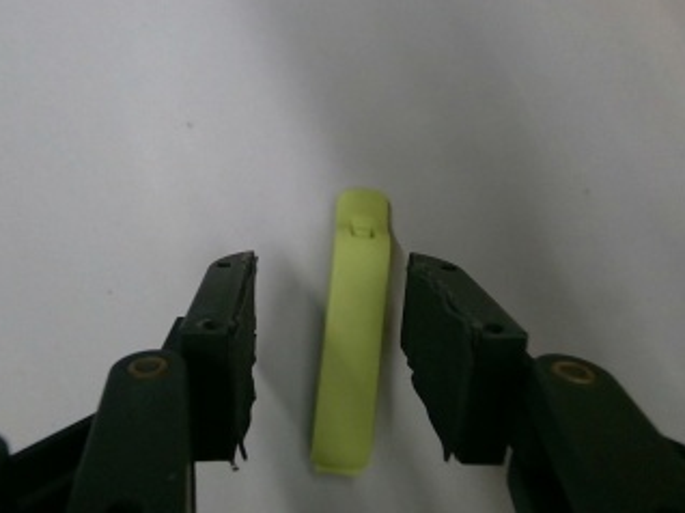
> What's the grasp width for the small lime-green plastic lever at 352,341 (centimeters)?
Somewhere near 1.4 centimeters.
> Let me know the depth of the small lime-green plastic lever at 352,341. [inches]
The camera is 4.2 inches from the small lime-green plastic lever at 352,341.
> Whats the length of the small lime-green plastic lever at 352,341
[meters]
That's around 0.068 meters.
